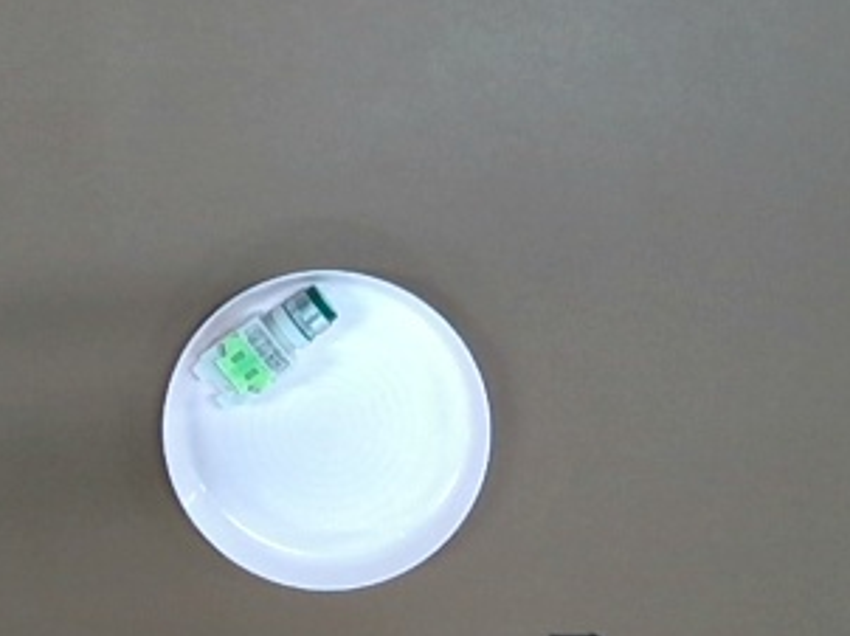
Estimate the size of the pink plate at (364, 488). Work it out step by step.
Real size ~ 18.6 cm
Edge pixels: (161, 430), (491, 430)
Apparent size = 491 - 161 = 330 px
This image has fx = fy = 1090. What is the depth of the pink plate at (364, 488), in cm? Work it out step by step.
Distance = focal length * real size / apparent size = 1090 * 18.6 / 330 = 61.4 cm
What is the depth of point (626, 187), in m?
0.607
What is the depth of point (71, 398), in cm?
63.3
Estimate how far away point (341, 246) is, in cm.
61.7
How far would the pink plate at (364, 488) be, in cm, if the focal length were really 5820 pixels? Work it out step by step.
Distance = focal length * real size / apparent size = 5820 * 18.6 / 330 = 328.0 cm
